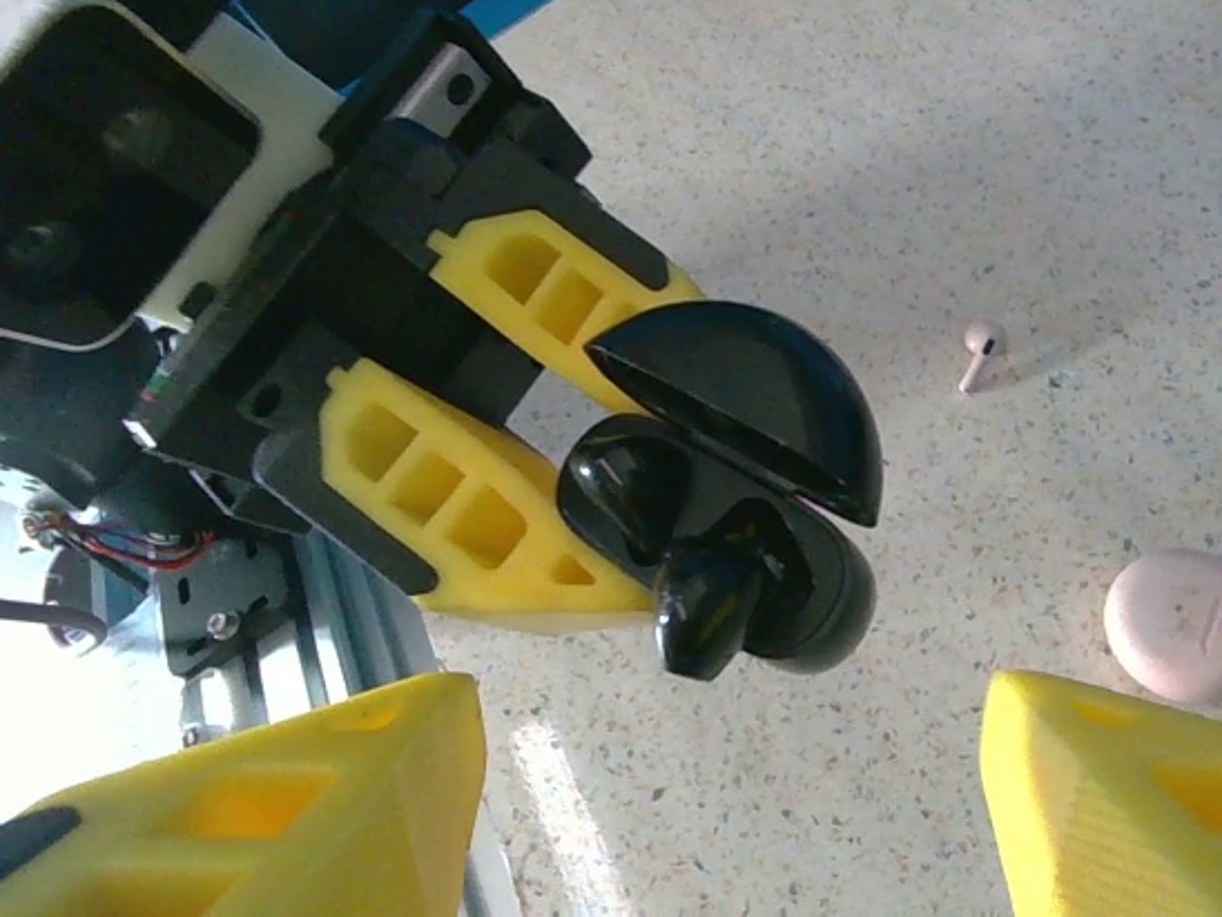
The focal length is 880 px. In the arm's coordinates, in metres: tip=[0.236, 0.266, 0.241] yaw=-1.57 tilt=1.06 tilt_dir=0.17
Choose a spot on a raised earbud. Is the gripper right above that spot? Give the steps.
Raised earbud: at (710, 616)
Spot straight below the gripper: (939, 876)
Offset right in the picture ≈ -0.003 m
Offset up in the picture ≈ 0.012 m
Picture right, in the arm's axes = (cos(yaw), sin(yaw)) = (cos(-1.57), sin(-1.57)) = (0.001, -1.000)
Picture up, in the arm's axes = (-sin(yaw), cos(yaw)) = (1.000, 0.001)
Move = offset right × picture right + offset up × picture up = -0.003 × (0.001, -1.000) + 0.012 × (1.000, 0.001) = (0.012, 0.003) m
New position = tip + move = (0.236, 0.266) + (0.012, 0.003) = (0.248, 0.269) m
Length of the move = √(0.012² + 0.003²) = 0.012 m
Lined up (within 0.02 m)? 0.012 < 0.02, so yes
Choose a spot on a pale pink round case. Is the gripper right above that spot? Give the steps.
Pale pink round case: at (1189, 623)
Spot straight below the gripper: (939, 876)
Offset right in the picture ≈ 0.089 m
Offset up in the picture ≈ 0.067 m
Picture right, in the arm's axes = (cos(yaw), sin(yaw)) = (cos(-1.57), sin(-1.57)) = (0.001, -1.000)
Picture up, in the arm's axes = (-sin(yaw), cos(yaw)) = (1.000, 0.001)
Move = offset right × picture right + offset up × picture up = 0.089 × (0.001, -1.000) + 0.067 × (1.000, 0.001) = (0.067, -0.089) m
New position = tip + move = (0.236, 0.266) + (0.067, -0.089) = (0.303, 0.177) m
Length of the move = √(0.067² + (-0.089)²) = 0.111 m
Lined up (within 0.02 m)? 0.111 ≥ 0.02, so no
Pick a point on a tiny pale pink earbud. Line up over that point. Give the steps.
Tiny pale pink earbud: at (977, 355)
Spot straight below the gripper: (939, 876)
Offset right in the picture ≈ 0.042 m
Offset up in the picture ≈ 0.187 m
Picture right, in the arm's axes = (cos(yaw), sin(yaw)) = (cos(-1.57), sin(-1.57)) = (0.001, -1.000)
Picture up, in the arm's axes = (-sin(yaw), cos(yaw)) = (1.000, 0.001)
Move = offset right × picture right + offset up × picture up = 0.042 × (0.001, -1.000) + 0.187 × (1.000, 0.001) = (0.187, -0.042) m
New position = tip + move = (0.236, 0.266) + (0.187, -0.042) = (0.423, 0.224) m
Length of the move = √(0.187² + (-0.042)²) = 0.192 m
Already lined up (within 0.02 m)? 0.192 ≥ 0.02, so no
